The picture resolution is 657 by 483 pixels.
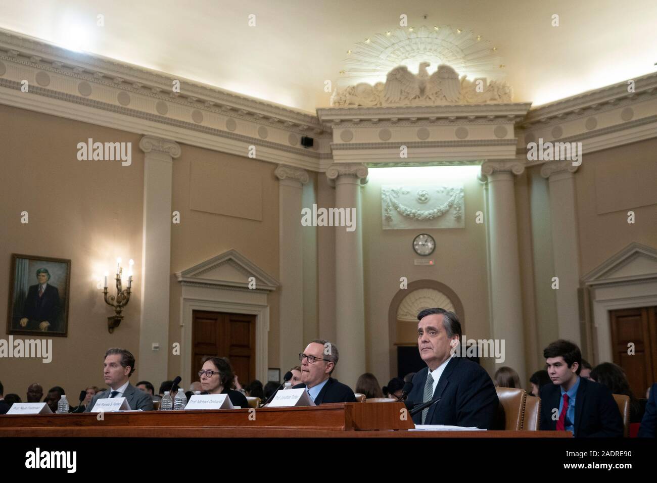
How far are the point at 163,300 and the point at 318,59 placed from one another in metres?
5.37

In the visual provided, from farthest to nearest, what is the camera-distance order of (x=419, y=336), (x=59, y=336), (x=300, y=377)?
(x=59, y=336), (x=300, y=377), (x=419, y=336)

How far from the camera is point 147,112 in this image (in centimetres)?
1174

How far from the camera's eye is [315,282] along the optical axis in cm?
1336

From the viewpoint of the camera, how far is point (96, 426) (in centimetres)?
365

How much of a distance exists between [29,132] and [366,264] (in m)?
6.24

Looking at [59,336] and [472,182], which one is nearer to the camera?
[59,336]

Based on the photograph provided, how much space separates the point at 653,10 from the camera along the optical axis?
12.1 meters

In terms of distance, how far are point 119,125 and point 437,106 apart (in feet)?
18.3

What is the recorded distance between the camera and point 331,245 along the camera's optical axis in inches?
531

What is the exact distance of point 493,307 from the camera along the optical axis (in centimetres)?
1281

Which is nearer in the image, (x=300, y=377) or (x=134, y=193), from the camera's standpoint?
(x=300, y=377)

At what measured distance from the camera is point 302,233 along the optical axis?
43.6ft

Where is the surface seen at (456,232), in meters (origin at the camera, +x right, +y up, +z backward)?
(2.39, 0.17, -13.55)

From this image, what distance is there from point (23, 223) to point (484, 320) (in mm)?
7959

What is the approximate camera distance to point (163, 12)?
11.8 metres

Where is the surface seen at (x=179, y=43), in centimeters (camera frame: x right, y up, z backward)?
(-252, 335, -1224)

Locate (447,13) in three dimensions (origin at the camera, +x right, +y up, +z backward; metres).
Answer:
(2.11, 4.06, -12.85)

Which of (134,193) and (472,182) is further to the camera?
(472,182)

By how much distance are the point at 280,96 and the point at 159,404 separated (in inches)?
314

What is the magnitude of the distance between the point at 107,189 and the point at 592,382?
28.1ft

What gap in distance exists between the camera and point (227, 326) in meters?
12.2

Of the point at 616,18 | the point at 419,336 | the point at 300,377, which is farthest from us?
the point at 616,18
